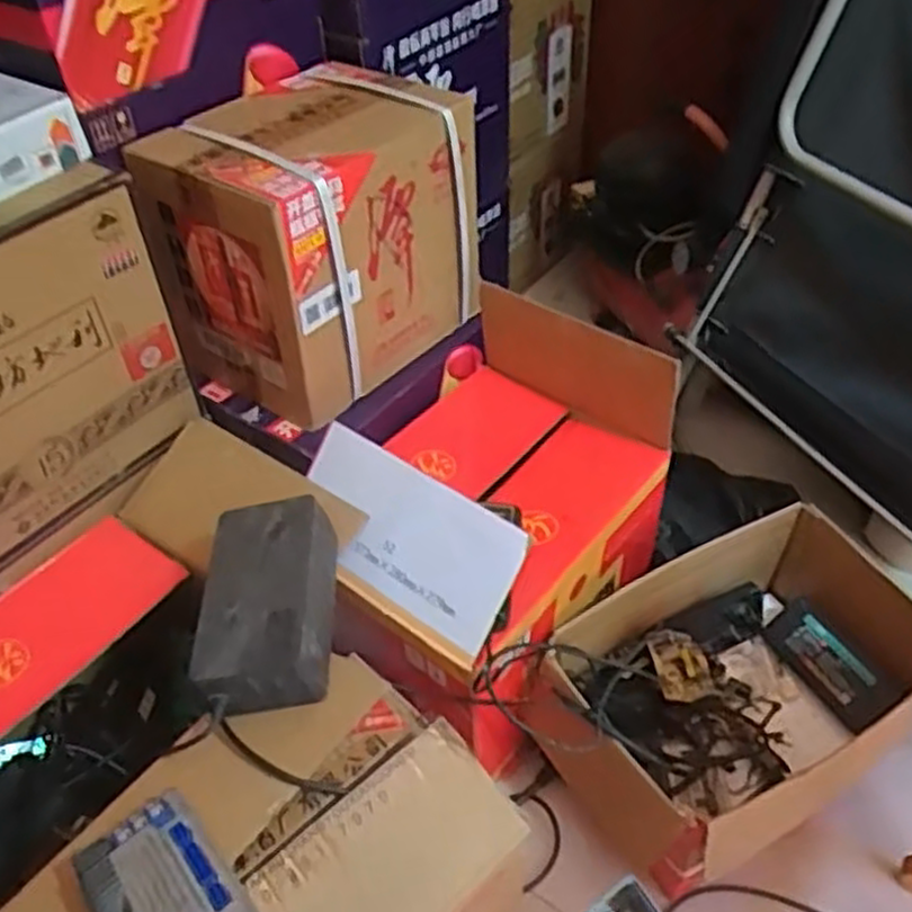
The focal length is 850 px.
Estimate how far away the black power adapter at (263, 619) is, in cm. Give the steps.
Edges: (274, 501), (254, 713)
Physical size ≈ 20.0 cm
Size in the image = √((274 - 254)² + (713 - 501)²) = 213 px
Distance from the camera = focal length × physical size / size in the image = 850 × 20.0 / 213 = 79.8 cm
